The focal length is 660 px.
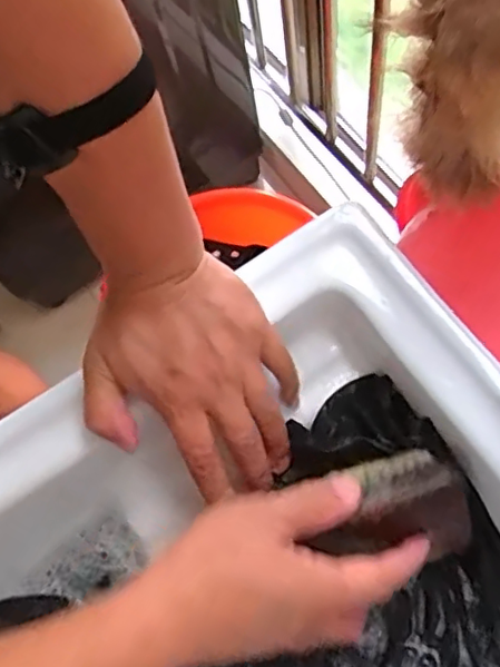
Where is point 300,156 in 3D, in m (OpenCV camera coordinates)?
(0.098, -0.346, 1.239)

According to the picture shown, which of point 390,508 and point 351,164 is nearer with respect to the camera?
point 390,508

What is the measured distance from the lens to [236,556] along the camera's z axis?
354 millimetres

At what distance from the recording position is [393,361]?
1.482 feet

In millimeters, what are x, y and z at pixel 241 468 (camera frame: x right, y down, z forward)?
(-4, 83, 436)

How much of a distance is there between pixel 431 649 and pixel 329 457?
135 millimetres

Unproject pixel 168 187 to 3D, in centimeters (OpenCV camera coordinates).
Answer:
(-4.3, -7.9, 35.1)

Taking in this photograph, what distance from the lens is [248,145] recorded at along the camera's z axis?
1.346m

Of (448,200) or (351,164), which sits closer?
(448,200)

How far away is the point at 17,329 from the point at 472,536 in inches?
43.19

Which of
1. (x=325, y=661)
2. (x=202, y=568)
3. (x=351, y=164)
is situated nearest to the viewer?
(x=202, y=568)

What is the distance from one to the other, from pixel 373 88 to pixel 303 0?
291 millimetres

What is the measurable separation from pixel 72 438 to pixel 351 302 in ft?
0.660

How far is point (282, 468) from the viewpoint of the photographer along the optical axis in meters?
0.456

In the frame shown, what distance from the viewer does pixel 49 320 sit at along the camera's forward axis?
53.93 inches

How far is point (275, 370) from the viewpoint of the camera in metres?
0.446

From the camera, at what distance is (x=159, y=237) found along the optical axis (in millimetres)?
369

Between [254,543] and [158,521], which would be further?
[158,521]

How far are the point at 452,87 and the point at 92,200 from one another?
0.245 m

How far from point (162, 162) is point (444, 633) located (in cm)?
34.4

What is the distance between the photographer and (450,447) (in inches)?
16.79

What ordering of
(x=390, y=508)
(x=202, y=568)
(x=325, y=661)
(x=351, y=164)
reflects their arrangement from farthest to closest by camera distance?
(x=351, y=164) → (x=325, y=661) → (x=390, y=508) → (x=202, y=568)

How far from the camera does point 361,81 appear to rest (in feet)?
3.817
